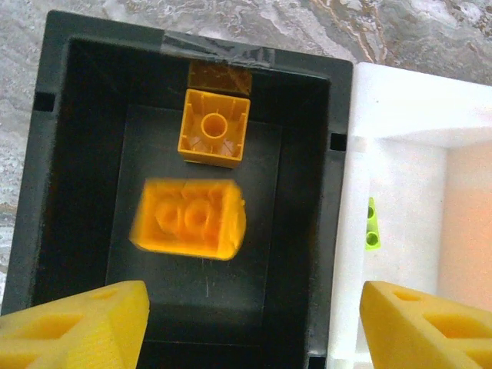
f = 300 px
To get the black bin at 46,192 more centred, should the arm rotate the camera a bit left?

yes

Pulling a blind down over this picture from the top, which disappears first: the blurred orange-yellow brick at 188,219 or the upturned orange-yellow brick at 214,127?

the upturned orange-yellow brick

